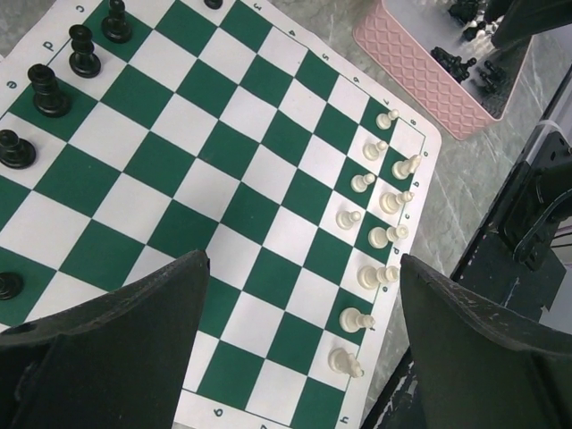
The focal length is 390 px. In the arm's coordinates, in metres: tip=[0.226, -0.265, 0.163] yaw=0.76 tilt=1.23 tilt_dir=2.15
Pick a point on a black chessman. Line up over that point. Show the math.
Black chessman: pixel (15, 151)
Where the gripper would land: (217, 294)
Offset right in the image ≈ -0.130 m
Offset up in the image ≈ 0.074 m
Image right, in the arm's axes = (cos(yaw), sin(yaw)) = (cos(0.76), sin(0.76)) = (0.725, 0.689)
Image up, in the arm's axes = (-sin(yaw), cos(yaw)) = (-0.689, 0.725)
Move = offset right · image right + offset up · image up = -0.130 · (0.725, 0.689) + 0.074 · (-0.689, 0.725) = (-0.145, -0.036) m
New position = tip + move = (0.226, -0.265) + (-0.145, -0.036) = (0.081, -0.301) m
Distance to move = √((-0.145)² + (-0.036)²) = 0.149 m
Lined up before the move (within 0.02 m)? 0.149 ≥ 0.02, so no
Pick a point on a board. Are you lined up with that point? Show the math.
Board: pixel (200, 154)
Where the gripper would land: (217, 294)
Offset right in the image ≈ -0.023 m
Offset up in the image ≈ 0.102 m
Image right, in the arm's axes = (cos(yaw), sin(yaw)) = (cos(0.76), sin(0.76)) = (0.725, 0.689)
Image up, in the arm's axes = (-sin(yaw), cos(yaw)) = (-0.689, 0.725)
Move = offset right · image right + offset up · image up = -0.023 · (0.725, 0.689) + 0.102 · (-0.689, 0.725) = (-0.087, 0.058) m
New position = tip + move = (0.226, -0.265) + (-0.087, 0.058) = (0.139, -0.207) m
Distance to move = √((-0.087)² + 0.058²) = 0.105 m
Lined up (within 0.02 m)? 0.105 ≥ 0.02, so no
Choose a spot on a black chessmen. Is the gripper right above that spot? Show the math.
Black chessmen: pixel (84, 60)
Where the gripper would land: (217, 294)
Offset right in the image ≈ -0.106 m
Offset up in the image ≈ 0.145 m
Image right, in the arm's axes = (cos(yaw), sin(yaw)) = (cos(0.76), sin(0.76)) = (0.725, 0.689)
Image up, in the arm's axes = (-sin(yaw), cos(yaw)) = (-0.689, 0.725)
Move = offset right · image right + offset up · image up = -0.106 · (0.725, 0.689) + 0.145 · (-0.689, 0.725) = (-0.177, 0.032) m
New position = tip + move = (0.226, -0.265) + (-0.177, 0.032) = (0.049, -0.233) m
Distance to move = √((-0.177)² + 0.032²) = 0.180 m
Lined up (within 0.02 m)? 0.180 ≥ 0.02, so no
